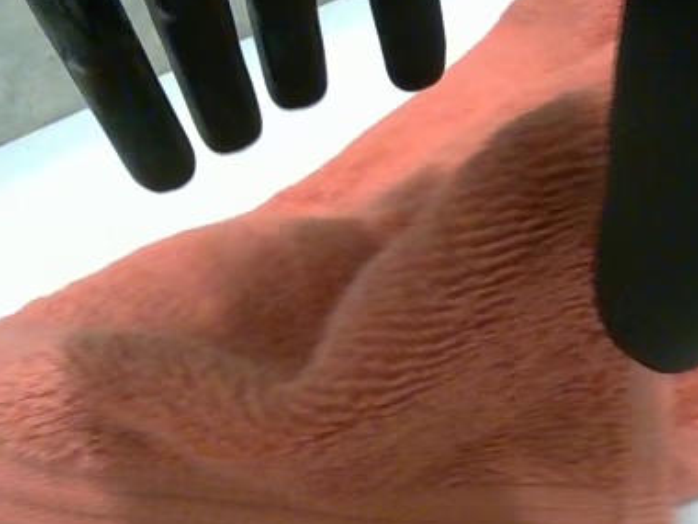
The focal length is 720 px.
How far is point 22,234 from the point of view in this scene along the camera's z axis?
50.2cm

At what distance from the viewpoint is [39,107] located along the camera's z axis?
65.3cm

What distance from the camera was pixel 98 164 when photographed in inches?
21.73

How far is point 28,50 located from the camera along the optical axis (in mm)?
636

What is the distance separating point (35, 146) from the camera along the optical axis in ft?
2.03

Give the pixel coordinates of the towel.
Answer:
[360,421]
